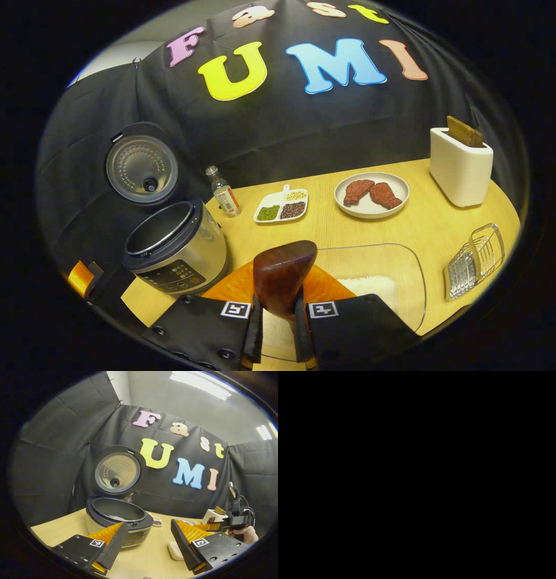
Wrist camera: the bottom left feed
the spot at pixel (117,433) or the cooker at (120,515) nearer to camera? the cooker at (120,515)
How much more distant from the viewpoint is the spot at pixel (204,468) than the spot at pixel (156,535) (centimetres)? 52.9 cm
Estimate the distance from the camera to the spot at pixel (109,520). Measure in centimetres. 21.7 cm
